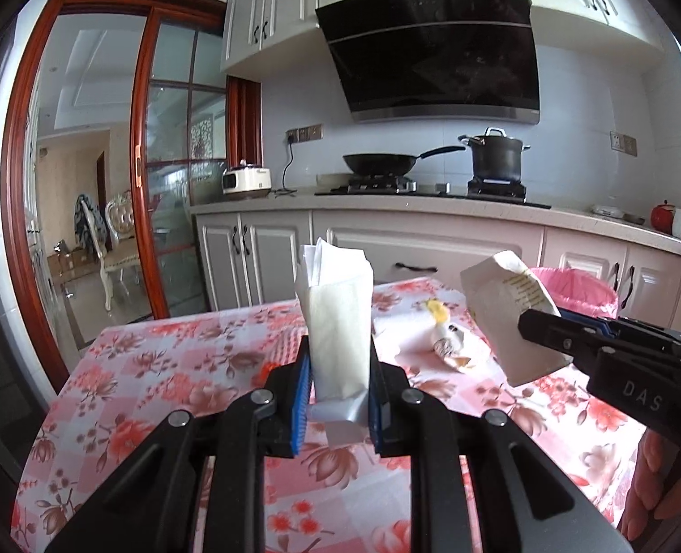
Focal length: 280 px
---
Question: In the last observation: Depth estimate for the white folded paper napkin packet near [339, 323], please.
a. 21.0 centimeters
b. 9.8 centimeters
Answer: b

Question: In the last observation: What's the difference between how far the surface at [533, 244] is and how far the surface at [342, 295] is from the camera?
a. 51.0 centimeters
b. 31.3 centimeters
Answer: a

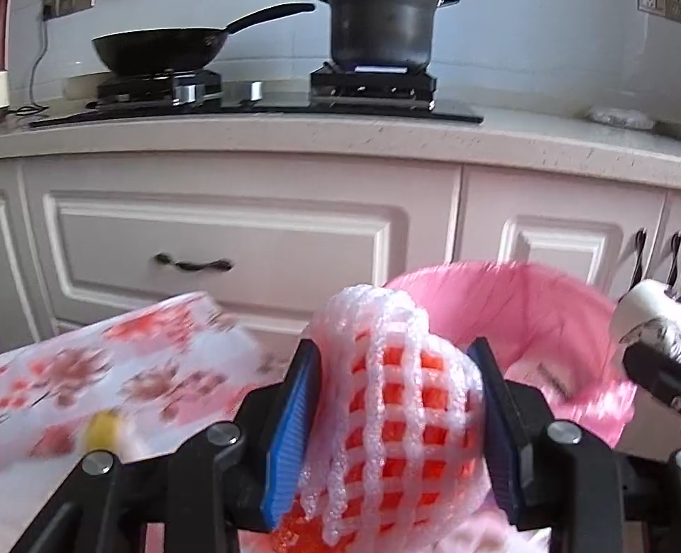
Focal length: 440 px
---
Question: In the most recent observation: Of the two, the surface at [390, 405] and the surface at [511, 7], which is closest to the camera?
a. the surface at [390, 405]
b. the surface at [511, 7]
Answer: a

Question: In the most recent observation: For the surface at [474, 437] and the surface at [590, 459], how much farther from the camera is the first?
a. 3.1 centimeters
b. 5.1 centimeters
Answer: a

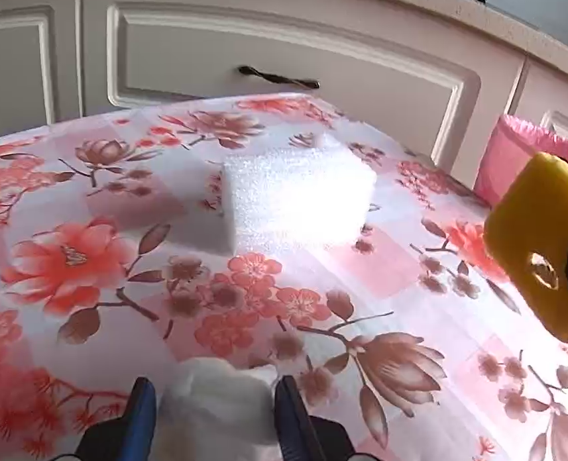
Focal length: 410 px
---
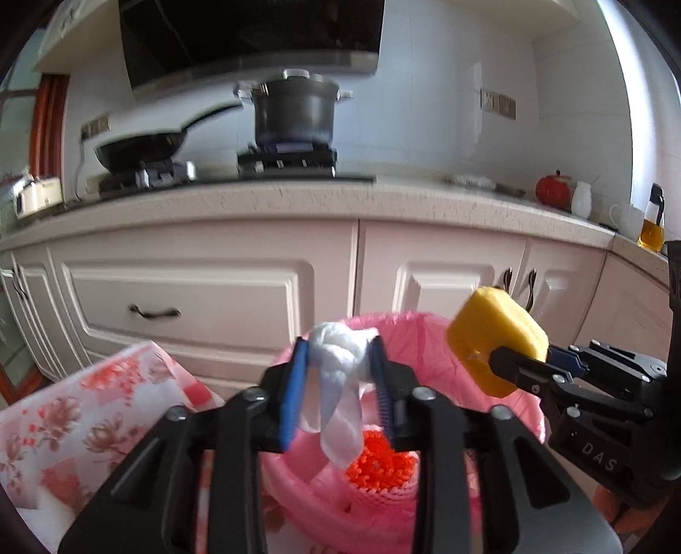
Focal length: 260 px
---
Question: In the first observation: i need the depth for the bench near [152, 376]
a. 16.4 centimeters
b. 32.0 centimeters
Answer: b

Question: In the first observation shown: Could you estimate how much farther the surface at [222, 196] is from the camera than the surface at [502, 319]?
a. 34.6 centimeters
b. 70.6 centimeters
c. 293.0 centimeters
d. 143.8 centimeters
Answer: d

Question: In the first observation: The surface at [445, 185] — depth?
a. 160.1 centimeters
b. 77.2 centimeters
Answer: b

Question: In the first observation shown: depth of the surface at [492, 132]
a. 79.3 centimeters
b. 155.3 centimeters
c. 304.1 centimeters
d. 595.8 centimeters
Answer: a

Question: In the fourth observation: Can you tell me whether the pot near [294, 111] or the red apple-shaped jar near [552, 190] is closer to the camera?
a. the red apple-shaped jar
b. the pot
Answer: b

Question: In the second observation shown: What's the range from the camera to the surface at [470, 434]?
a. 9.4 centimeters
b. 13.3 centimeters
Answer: a

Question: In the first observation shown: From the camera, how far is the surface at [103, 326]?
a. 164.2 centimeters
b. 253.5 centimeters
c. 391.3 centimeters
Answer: a

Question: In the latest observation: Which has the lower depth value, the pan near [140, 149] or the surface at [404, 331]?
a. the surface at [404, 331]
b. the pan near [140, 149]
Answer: a

